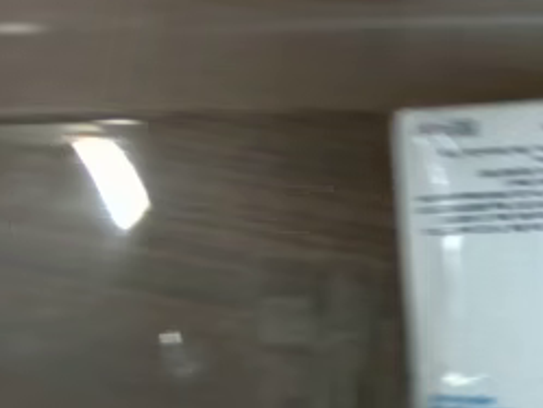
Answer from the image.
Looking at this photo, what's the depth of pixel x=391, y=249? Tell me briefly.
In camera coordinates, pixel x=391, y=249 has a depth of 15.9 cm.

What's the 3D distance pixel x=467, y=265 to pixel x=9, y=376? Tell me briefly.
Taking depth into account, pixel x=467, y=265 and pixel x=9, y=376 are 12.4 cm apart.

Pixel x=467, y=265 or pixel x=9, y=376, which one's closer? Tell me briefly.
Weighing pixel x=9, y=376 against pixel x=467, y=265 for camera distance, the nearer is pixel x=467, y=265.

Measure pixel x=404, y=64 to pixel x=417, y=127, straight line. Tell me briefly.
Going straight from pixel x=404, y=64 to pixel x=417, y=127 covers 4.4 cm.

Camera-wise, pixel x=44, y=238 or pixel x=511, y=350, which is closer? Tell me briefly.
Comparing pixel x=44, y=238 with pixel x=511, y=350, the nearer to the camera is pixel x=511, y=350.

